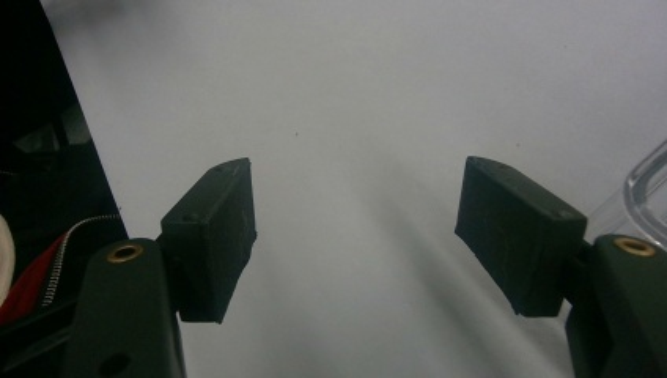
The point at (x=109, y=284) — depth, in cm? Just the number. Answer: 6
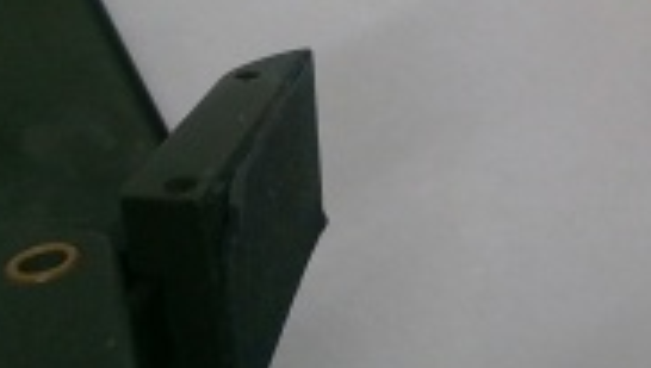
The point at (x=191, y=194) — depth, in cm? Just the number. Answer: 7
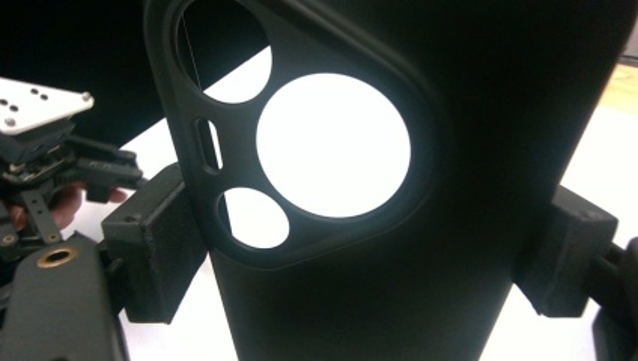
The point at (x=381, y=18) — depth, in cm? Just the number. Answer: 6
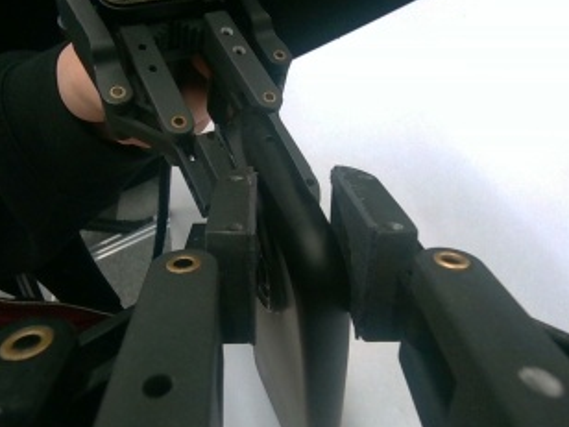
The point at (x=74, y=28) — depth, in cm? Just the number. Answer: 14
